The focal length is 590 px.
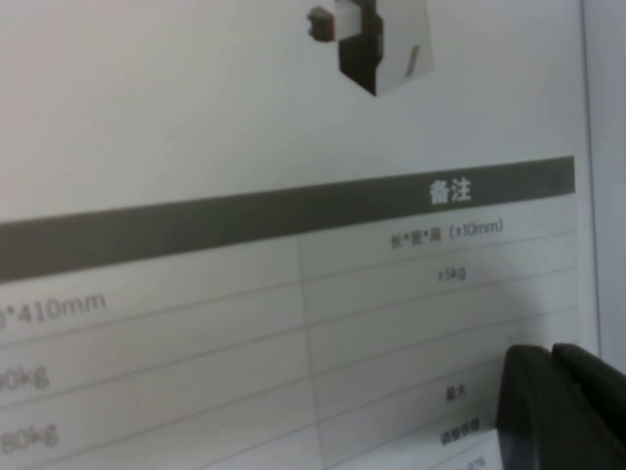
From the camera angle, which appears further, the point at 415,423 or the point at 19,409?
the point at 415,423

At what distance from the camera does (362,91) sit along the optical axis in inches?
4.93

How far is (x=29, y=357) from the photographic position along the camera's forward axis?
75 millimetres

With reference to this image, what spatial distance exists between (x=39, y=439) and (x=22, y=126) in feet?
0.131

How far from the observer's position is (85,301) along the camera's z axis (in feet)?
0.253

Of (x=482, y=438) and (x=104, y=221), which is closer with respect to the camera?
(x=104, y=221)

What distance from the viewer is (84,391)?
0.077 m

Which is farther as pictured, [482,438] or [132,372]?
[482,438]

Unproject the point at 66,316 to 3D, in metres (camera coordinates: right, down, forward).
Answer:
(-0.031, 0.009, 0.076)

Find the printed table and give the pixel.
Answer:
(245, 295)

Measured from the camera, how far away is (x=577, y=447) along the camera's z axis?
0.077 metres

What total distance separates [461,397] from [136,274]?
0.219ft

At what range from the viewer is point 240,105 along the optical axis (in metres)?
0.112

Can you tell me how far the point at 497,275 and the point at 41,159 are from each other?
8.4 cm

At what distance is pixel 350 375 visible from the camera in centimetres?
9.9

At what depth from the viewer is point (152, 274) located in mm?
81

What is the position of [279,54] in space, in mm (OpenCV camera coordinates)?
(-6, -37, 115)

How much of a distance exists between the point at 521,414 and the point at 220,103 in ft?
0.247
